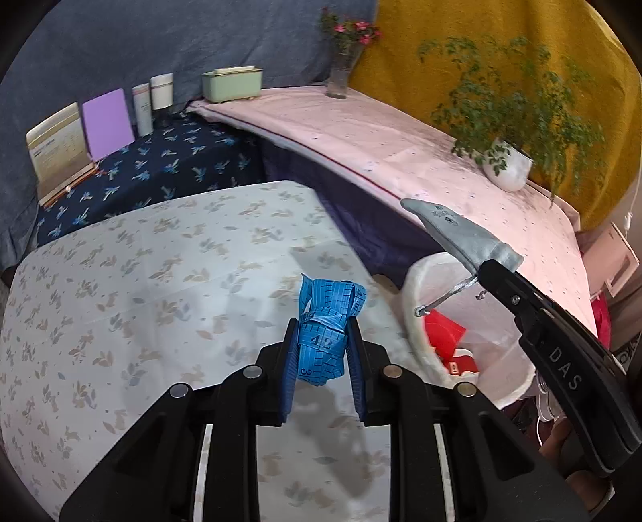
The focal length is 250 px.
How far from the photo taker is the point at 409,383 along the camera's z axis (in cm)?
6.6

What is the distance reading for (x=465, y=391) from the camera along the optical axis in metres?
0.059

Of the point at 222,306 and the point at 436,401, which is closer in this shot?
the point at 436,401

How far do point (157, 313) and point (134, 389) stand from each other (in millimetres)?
94

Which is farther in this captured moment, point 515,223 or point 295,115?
point 295,115

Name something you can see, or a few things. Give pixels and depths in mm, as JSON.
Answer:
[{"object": "bundled blue measuring tape", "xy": [326, 327], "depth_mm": 104}, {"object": "table", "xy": [120, 289], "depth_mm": 242}]

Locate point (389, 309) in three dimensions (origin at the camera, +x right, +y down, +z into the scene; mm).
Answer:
(82, 60, 291)

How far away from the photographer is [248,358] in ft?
0.741

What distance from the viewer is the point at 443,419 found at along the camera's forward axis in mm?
59

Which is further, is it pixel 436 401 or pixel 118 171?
pixel 118 171

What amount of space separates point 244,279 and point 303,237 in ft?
0.347

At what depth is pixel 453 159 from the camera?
24.60 inches

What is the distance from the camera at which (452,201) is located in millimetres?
432

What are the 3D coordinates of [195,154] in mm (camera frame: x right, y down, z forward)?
(-332, -279, 544)

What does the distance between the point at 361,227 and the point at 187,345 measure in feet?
1.889

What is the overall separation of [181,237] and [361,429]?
0.328 m

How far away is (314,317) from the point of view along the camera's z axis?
0.351ft

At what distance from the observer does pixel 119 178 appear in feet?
1.440
